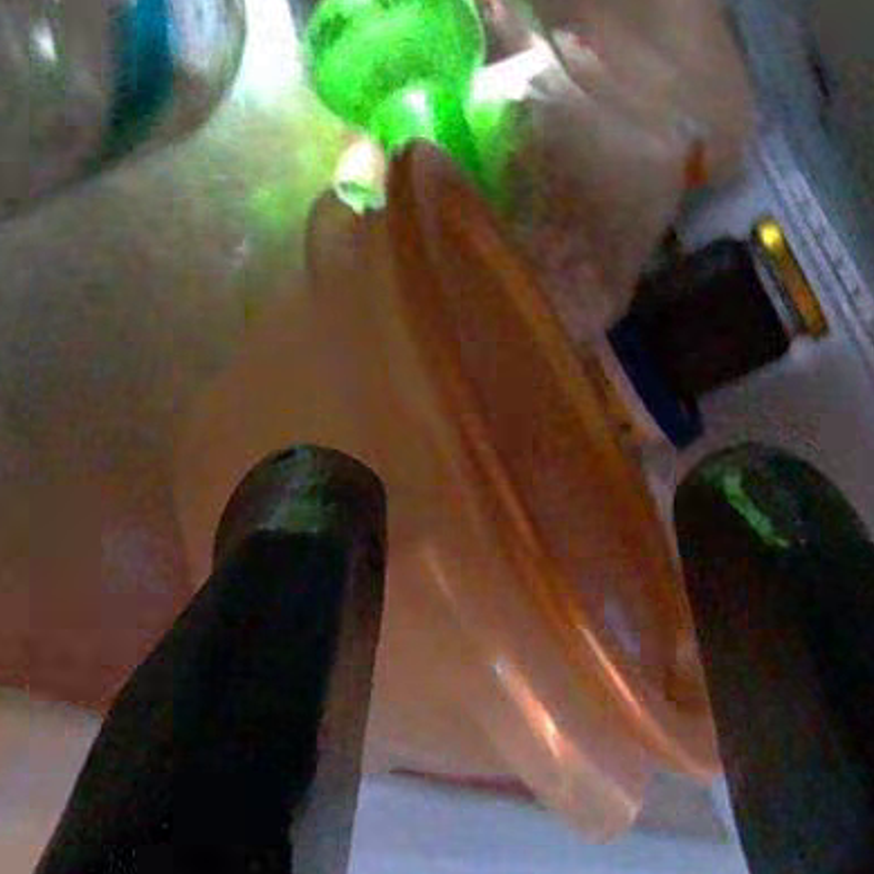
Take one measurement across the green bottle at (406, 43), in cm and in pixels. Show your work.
Physical span ≈ 6.3 cm
Endpoints: (304, 42), (483, 45)
Span in the image = sqrt((483 - 304)^2 + (45 - 42)^2) = 179 px
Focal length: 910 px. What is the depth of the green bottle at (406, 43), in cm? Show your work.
Depth = focal length * physical span / span in the image = 910 * 6.3 / 179 = 32.0 cm
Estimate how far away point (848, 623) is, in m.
0.069
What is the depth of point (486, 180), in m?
0.325
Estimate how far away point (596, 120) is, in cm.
33.5
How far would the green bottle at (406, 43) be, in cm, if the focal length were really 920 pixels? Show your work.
Depth = focal length * physical span / span in the image = 920 * 6.3 / 179 = 32.4 cm
